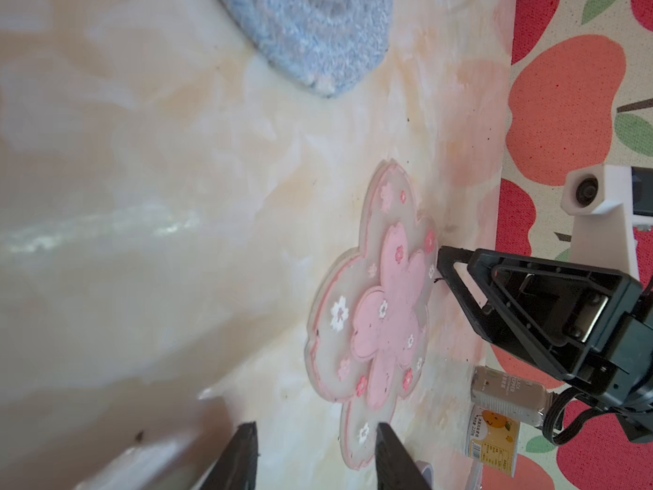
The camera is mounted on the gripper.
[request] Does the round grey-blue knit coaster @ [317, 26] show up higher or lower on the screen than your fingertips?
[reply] higher
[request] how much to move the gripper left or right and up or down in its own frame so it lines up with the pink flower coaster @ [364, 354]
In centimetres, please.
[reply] right 3 centimetres, then down 3 centimetres
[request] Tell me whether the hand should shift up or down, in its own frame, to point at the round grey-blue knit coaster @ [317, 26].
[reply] up
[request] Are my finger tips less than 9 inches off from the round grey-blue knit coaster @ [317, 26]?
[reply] yep
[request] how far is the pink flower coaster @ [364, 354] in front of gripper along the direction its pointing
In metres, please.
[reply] 0.06 metres
